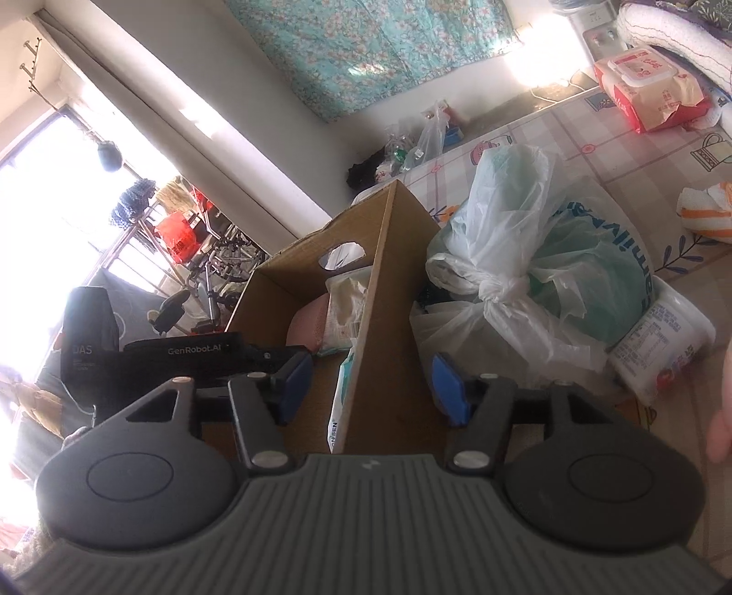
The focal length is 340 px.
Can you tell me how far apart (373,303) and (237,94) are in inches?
66.19

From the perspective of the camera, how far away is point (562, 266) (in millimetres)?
202

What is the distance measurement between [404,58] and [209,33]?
1.098 meters

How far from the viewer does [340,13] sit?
54.08 inches

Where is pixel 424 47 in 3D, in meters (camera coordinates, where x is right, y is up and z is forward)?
(0.274, 1.179, 1.460)

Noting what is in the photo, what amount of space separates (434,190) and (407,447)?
1.420 ft

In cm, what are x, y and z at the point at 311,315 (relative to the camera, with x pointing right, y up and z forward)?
(-8.6, -5.5, 49.1)

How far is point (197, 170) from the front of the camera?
153.3cm

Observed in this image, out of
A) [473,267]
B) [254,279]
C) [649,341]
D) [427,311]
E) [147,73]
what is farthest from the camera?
[147,73]

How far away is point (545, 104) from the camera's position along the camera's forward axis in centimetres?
135.0

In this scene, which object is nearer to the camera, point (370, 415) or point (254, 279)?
point (370, 415)

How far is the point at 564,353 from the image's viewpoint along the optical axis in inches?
6.99

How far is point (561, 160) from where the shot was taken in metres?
0.253

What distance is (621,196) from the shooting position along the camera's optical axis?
28.7cm

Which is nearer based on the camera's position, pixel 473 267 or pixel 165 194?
pixel 473 267

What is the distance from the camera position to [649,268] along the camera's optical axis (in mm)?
189

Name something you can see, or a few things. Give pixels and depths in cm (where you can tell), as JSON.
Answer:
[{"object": "white tub", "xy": [663, 338], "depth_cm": 15.4}, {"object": "red-and-white tissue pack", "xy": [649, 87]}, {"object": "patterned bed cover", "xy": [572, 137], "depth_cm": 39.1}, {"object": "knotted white plastic bag", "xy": [526, 256], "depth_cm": 21.2}]

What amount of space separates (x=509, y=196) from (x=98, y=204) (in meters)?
2.907
